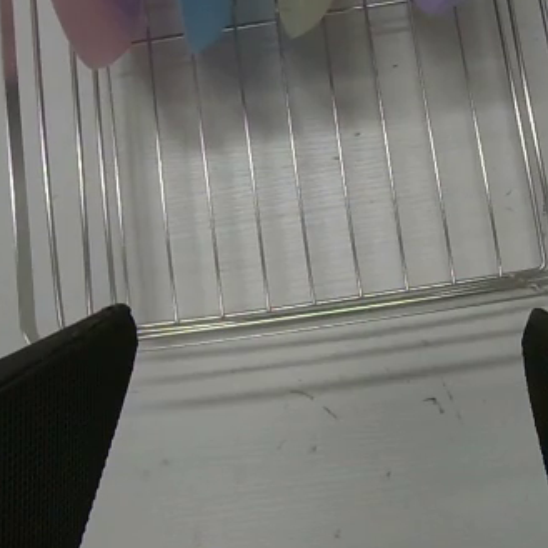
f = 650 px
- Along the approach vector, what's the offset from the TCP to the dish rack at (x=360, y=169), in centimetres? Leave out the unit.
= 24.5
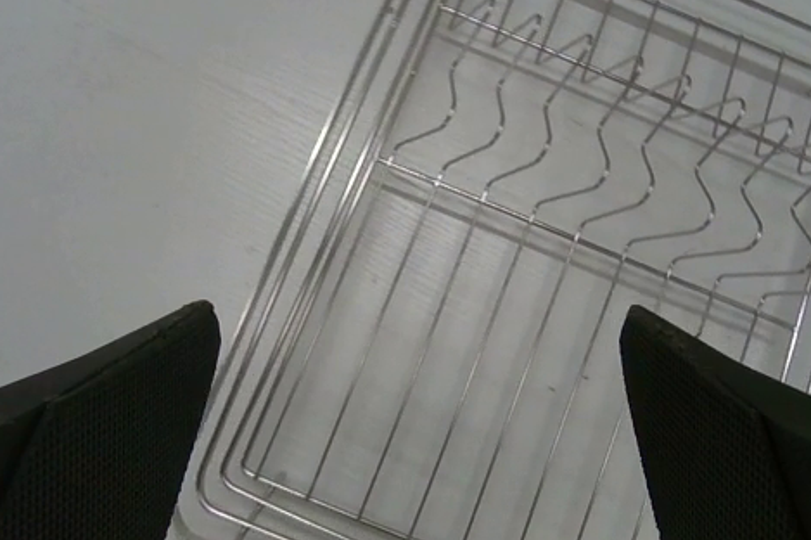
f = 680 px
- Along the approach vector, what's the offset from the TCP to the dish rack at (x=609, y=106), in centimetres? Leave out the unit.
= 27.1
